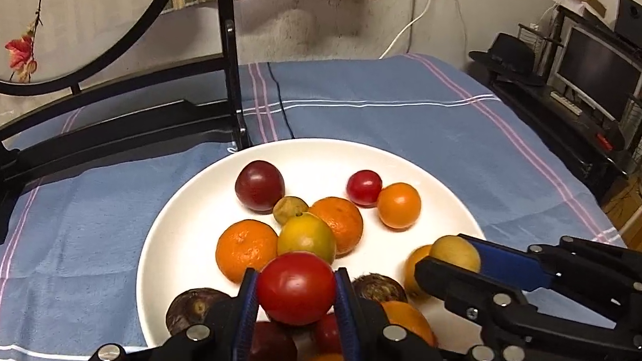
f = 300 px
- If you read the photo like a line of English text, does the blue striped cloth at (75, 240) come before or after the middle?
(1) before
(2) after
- (1) before
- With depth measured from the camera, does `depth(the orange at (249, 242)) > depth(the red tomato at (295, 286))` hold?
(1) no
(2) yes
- (2) yes
